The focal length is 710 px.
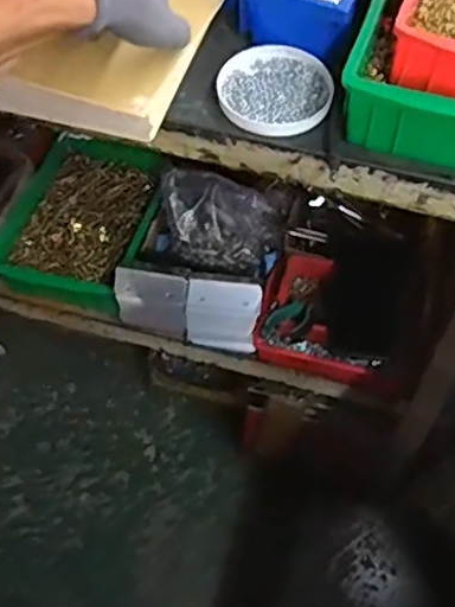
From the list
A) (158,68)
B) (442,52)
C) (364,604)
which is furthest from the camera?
(364,604)

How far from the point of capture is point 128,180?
1.032m

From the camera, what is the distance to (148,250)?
3.106 feet

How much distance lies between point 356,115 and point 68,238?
0.540 m

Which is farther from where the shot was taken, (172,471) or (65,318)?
(172,471)

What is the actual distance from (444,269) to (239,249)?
0.269m

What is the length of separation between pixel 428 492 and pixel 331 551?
18.1 cm

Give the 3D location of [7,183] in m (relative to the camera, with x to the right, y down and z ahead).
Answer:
(-0.289, -0.160, 0.945)

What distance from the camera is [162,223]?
0.984 meters

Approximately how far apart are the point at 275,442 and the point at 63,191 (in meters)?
0.468

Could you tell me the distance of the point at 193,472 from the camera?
1.208 meters

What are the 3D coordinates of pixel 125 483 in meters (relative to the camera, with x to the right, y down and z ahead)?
(-0.167, 0.292, 1.209)

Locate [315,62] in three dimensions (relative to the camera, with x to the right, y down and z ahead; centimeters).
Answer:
(7.9, -21.7, 61.8)

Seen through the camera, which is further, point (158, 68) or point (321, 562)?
point (321, 562)

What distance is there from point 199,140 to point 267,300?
0.335 metres

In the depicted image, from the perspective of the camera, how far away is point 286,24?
2.034ft

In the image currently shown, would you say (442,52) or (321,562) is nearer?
(442,52)

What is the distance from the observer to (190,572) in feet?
3.734

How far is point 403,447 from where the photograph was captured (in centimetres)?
97.6

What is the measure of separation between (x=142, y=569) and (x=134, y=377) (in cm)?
31.9

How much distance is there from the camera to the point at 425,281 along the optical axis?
83.0 centimetres

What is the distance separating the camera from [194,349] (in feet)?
3.088

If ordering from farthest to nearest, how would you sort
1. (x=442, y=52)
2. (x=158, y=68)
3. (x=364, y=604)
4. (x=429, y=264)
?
(x=364, y=604), (x=429, y=264), (x=158, y=68), (x=442, y=52)
